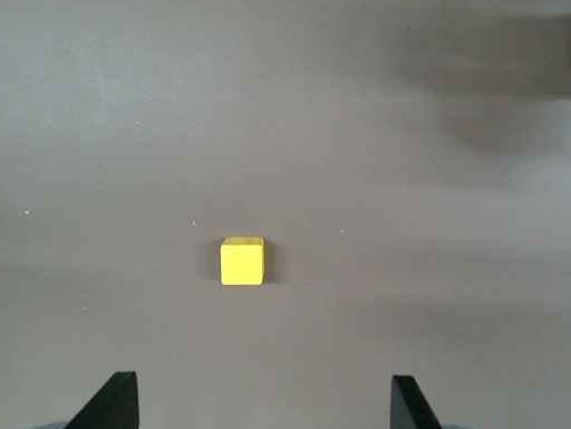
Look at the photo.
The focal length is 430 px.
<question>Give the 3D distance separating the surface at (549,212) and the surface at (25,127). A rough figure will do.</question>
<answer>About 68 centimetres.</answer>
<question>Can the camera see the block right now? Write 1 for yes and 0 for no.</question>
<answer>1</answer>
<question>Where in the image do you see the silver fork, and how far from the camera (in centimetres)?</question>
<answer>No silver fork in view.</answer>
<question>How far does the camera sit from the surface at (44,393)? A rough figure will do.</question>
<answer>About 62 centimetres.</answer>
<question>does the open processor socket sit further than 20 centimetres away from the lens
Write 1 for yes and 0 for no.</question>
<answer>Open processor socket not found.</answer>
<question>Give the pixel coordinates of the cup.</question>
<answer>Not visible.</answer>
